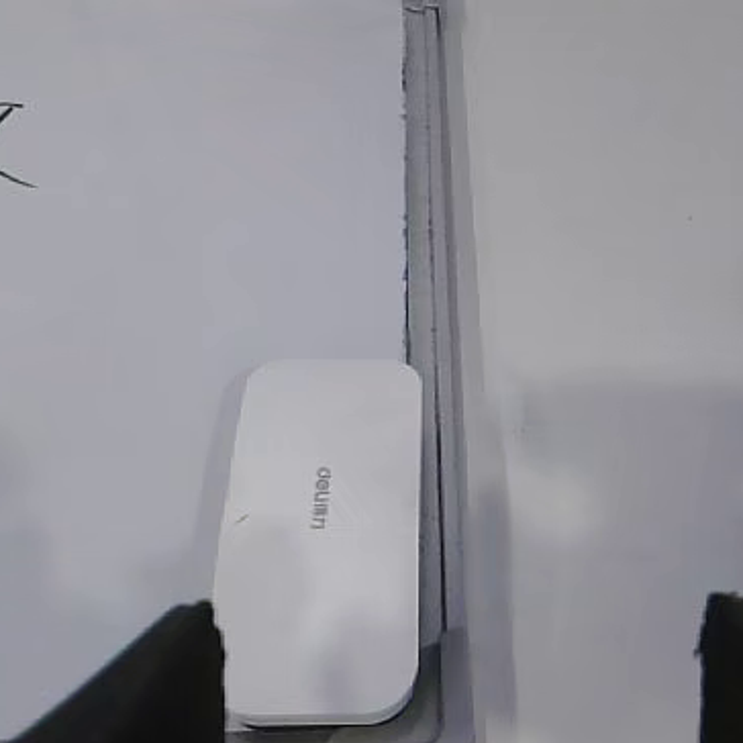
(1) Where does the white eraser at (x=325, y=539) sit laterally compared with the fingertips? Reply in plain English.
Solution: Laterally, the white eraser at (x=325, y=539) lies away from the gripper tips by 37 millimetres to the left.
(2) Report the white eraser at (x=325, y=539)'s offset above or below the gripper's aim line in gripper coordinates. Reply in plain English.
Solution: For the arm to point straight at the white eraser at (x=325, y=539), its up/down shift in the end effector's frame is 75 millimetres down.
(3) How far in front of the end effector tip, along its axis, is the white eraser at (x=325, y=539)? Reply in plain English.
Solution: The white eraser at (x=325, y=539) lies ahead of the gripper tips, along the gripper axis, by 164 millimetres.
